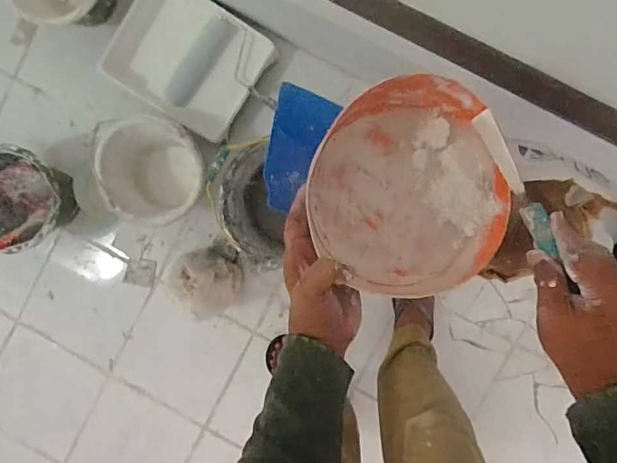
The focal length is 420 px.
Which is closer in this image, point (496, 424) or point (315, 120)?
point (315, 120)

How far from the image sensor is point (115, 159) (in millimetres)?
955

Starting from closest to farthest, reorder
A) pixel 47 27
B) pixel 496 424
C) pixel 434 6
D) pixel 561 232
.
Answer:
pixel 561 232
pixel 434 6
pixel 47 27
pixel 496 424

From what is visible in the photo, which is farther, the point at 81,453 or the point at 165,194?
the point at 81,453

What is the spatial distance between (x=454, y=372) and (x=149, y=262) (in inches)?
33.22

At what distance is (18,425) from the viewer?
129.9cm

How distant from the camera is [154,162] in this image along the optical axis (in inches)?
39.86

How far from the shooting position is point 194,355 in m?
1.162

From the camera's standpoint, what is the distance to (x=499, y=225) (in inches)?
16.58

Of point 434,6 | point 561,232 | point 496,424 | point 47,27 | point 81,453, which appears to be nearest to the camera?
point 561,232

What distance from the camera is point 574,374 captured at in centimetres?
34.3

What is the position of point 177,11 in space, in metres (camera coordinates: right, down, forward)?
(-0.309, -0.522, 0.982)

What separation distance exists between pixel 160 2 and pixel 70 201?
53.4 cm

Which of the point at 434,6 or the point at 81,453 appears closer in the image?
the point at 434,6

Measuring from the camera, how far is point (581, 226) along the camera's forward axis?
571 millimetres

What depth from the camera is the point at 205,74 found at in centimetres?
97.2

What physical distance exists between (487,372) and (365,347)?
1.043 ft

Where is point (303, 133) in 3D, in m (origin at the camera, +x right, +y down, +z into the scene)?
(-0.005, -0.101, 0.432)

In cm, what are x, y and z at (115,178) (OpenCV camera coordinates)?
(-44.3, -12.3, 97.2)

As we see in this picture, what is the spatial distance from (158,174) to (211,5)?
1.375 ft

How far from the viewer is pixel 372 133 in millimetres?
443

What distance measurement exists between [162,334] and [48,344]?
397 mm

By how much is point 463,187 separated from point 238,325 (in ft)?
2.723
